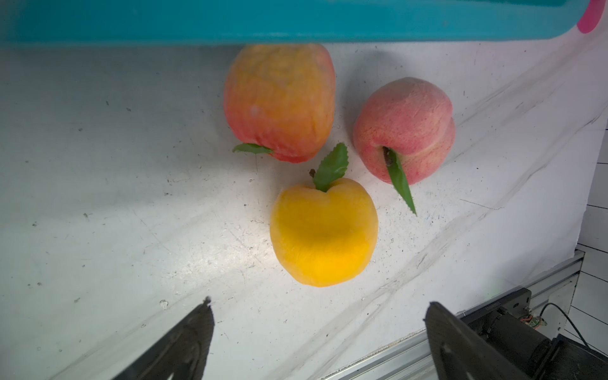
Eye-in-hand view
The green leaf at column 334, row 164 or the turquoise basket at column 442, row 21: which is closer to the fingertips of the gripper?
The green leaf
To reach the turquoise basket at column 442, row 21, which vertical direction in the picture must the reddish peach at column 404, row 120 travel?
Up
which way do i move the gripper sideways to get away from the reddish peach at column 404, row 120?
Left
Toward the reddish peach at column 404, row 120: does the turquoise basket at column 442, row 21 go closer to the camera or farther from the camera?
Farther
